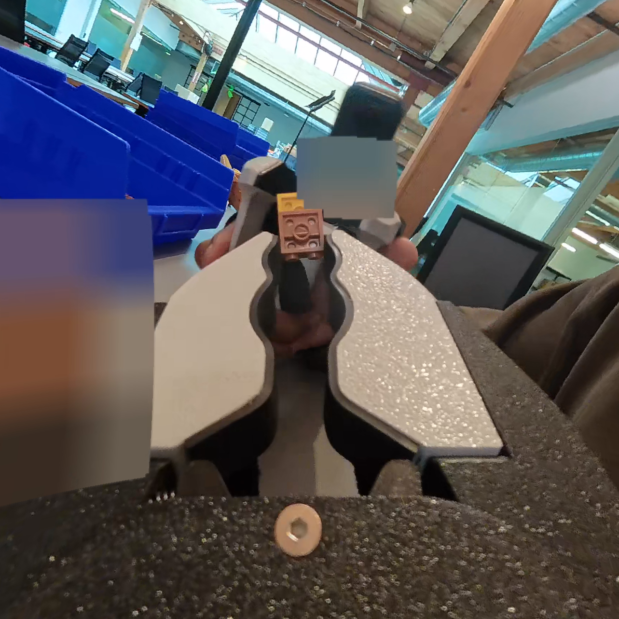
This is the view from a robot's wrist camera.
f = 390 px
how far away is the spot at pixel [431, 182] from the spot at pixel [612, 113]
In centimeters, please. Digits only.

223.2

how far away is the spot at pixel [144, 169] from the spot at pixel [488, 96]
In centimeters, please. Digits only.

174.6

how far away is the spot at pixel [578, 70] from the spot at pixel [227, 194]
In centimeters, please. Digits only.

488.5

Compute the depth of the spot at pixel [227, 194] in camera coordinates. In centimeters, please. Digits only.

48.0

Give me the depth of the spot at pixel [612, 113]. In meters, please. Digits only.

2.861

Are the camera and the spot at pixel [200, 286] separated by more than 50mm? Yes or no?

yes

